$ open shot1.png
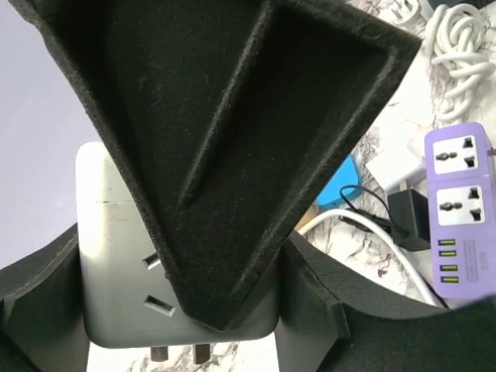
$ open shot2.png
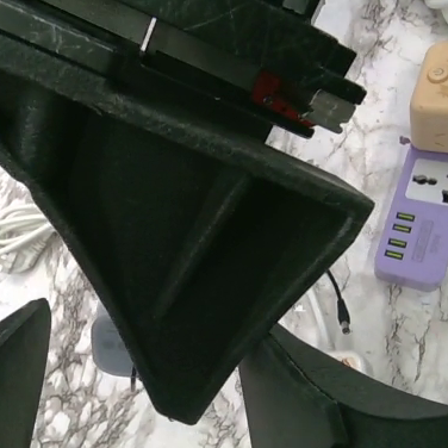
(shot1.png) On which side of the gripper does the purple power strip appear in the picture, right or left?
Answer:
right
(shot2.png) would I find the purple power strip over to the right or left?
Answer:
right
